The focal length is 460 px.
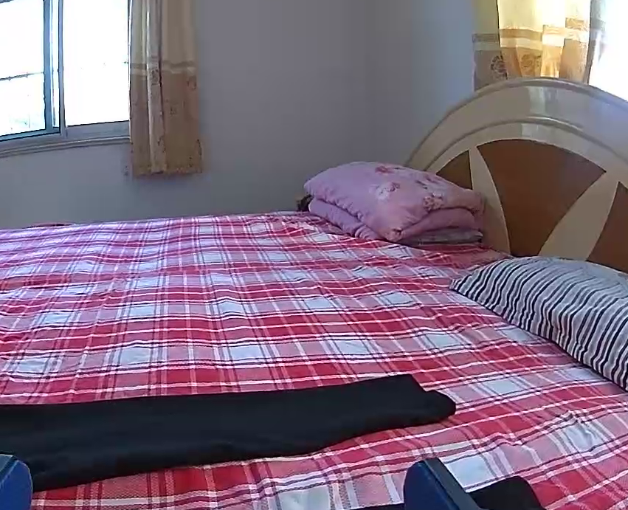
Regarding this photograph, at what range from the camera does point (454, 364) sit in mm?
656

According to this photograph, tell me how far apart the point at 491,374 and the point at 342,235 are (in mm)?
860

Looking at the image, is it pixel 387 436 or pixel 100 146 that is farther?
pixel 100 146

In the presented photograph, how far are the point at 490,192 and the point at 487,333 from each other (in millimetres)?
799

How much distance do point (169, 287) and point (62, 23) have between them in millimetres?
2094

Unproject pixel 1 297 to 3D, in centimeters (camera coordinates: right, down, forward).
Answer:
(-65.3, 7.2, 78.8)

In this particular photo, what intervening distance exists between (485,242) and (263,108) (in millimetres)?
1440

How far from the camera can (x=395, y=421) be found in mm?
487

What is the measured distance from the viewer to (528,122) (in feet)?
3.957

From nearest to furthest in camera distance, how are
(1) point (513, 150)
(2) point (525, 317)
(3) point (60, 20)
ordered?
(2) point (525, 317) < (1) point (513, 150) < (3) point (60, 20)

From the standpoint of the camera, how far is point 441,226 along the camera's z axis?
52.92 inches

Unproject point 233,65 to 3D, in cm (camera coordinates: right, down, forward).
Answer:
(-38.3, -103.4, 227.8)

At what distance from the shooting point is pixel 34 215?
7.077 feet

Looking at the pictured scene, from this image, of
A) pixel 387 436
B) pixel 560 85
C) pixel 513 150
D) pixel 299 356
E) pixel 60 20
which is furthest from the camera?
pixel 60 20

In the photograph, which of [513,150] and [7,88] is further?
[7,88]

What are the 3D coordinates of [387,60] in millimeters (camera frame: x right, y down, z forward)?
(414, -993, 2163)

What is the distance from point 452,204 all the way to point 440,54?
76.1 cm

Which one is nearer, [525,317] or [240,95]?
[525,317]

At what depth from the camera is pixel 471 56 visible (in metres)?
1.515

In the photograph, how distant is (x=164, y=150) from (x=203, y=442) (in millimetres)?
2005

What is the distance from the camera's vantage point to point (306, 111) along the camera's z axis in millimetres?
2437

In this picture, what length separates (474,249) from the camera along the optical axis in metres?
1.352

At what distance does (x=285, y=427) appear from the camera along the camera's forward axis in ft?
1.556
